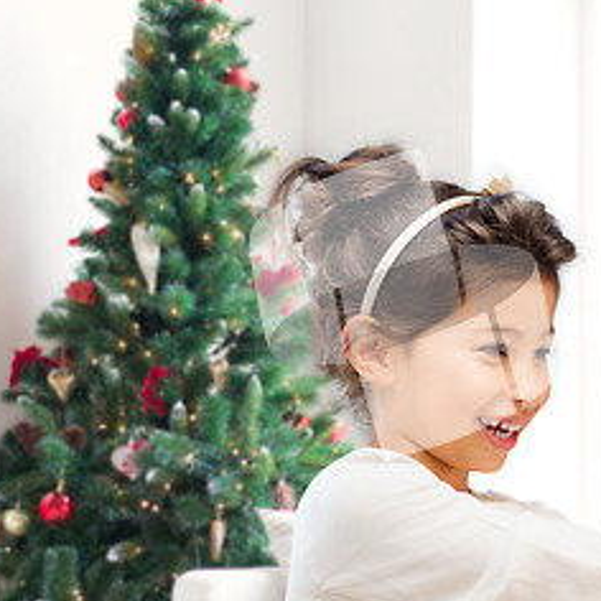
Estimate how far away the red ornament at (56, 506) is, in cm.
400.4
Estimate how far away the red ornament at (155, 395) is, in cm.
399.8
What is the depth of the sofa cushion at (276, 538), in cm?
381.8
